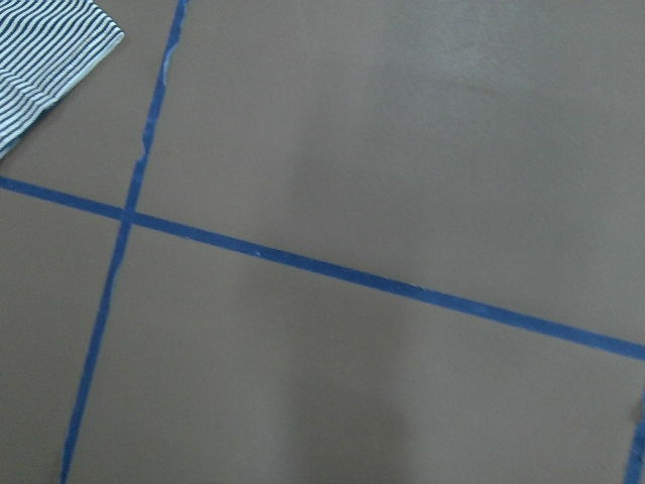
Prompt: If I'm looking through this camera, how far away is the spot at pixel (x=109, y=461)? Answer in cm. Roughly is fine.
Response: 37 cm

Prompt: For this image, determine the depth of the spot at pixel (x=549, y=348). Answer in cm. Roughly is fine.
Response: 33 cm

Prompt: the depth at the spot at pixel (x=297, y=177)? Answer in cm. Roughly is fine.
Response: 36 cm

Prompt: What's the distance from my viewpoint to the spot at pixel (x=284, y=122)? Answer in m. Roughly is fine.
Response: 0.36 m

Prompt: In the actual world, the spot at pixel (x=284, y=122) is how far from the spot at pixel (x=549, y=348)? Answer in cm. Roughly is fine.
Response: 26 cm

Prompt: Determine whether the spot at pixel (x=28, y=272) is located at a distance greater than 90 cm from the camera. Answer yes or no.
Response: no

